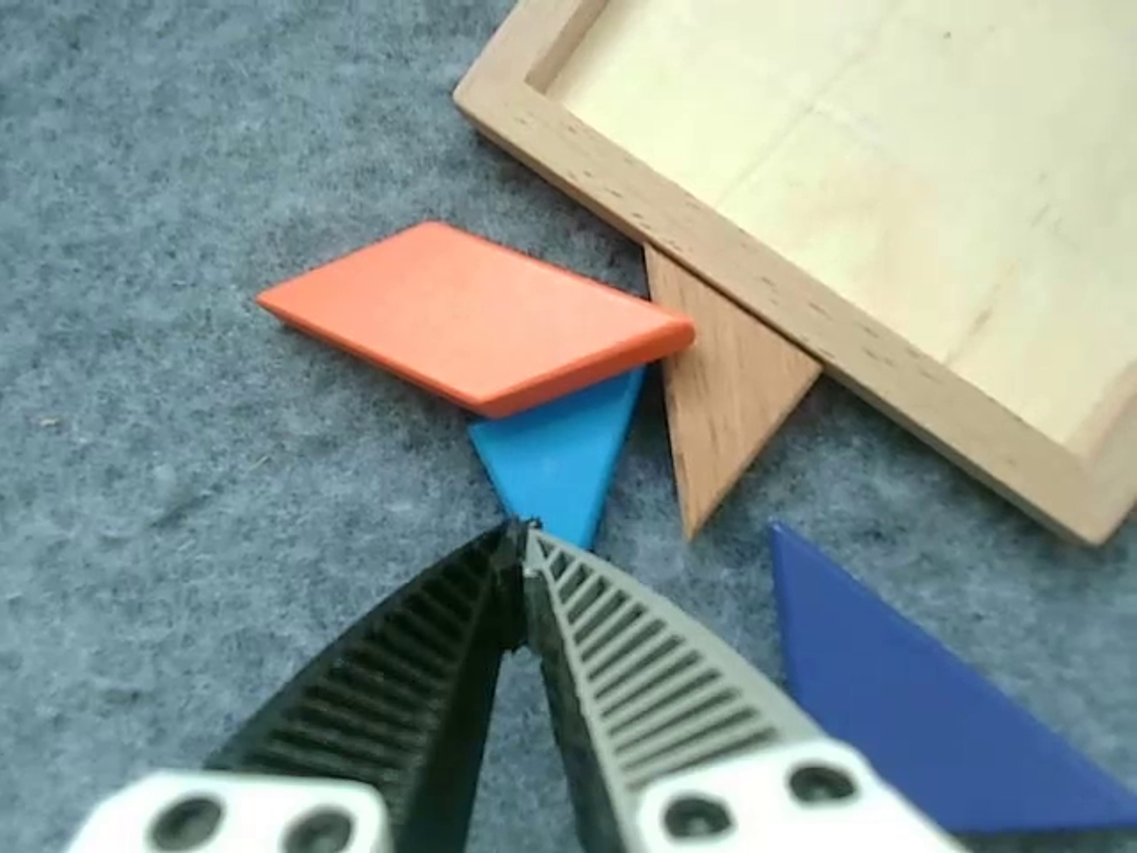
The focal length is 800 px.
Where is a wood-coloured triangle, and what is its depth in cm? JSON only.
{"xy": [729, 381], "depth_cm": 12.0}
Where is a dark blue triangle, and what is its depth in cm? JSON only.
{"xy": [887, 686], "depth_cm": 11.4}
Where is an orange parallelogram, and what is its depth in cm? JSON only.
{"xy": [471, 317], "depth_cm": 12.2}
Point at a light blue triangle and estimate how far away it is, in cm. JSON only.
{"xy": [560, 454], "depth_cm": 12.4}
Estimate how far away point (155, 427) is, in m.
0.145
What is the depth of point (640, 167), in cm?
12.6
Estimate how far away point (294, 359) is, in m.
0.142
